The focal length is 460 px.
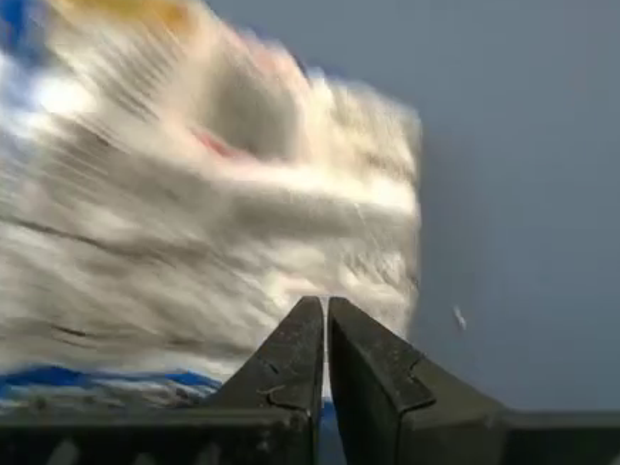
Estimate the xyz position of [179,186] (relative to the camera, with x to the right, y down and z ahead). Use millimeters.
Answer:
(-32, -11, 111)

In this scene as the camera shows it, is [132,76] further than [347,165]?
No

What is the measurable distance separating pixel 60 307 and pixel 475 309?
0.134 metres

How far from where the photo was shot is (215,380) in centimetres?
11.5

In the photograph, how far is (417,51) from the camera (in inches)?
7.54

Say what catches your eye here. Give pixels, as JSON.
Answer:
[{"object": "blue-and-white packet", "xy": [151, 219]}]

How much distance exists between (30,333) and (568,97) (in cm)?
21.5

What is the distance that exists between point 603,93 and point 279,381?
0.682 feet

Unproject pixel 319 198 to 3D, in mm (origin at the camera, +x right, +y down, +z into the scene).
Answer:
(2, -9, 127)

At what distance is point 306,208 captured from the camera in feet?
0.414

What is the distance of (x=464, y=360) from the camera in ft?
0.533

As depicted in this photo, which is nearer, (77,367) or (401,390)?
(401,390)

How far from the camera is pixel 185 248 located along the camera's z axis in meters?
0.113

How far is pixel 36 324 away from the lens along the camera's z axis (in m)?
0.099

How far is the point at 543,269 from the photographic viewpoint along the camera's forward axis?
0.582ft

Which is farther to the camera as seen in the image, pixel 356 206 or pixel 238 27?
pixel 238 27

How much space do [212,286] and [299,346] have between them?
0.045m

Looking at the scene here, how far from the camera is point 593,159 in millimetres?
195
